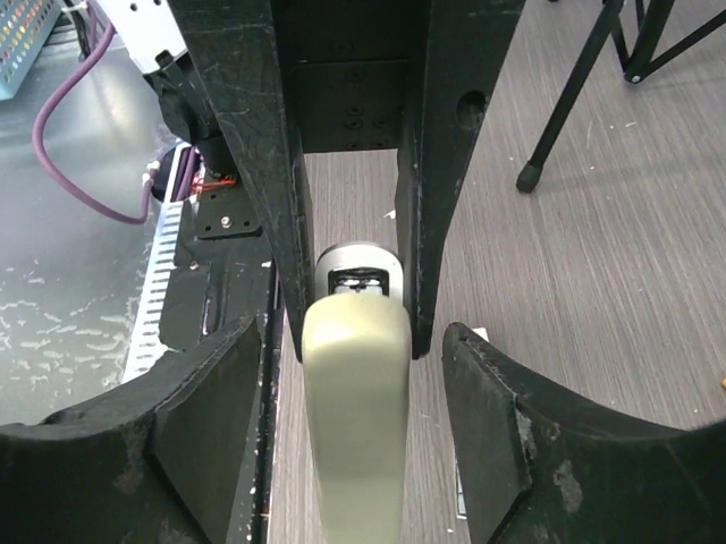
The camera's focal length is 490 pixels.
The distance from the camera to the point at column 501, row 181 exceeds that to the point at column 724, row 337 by 103 millimetres.
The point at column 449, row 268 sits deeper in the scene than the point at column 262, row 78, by 314 millimetres.
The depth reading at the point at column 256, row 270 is 457 millimetres.
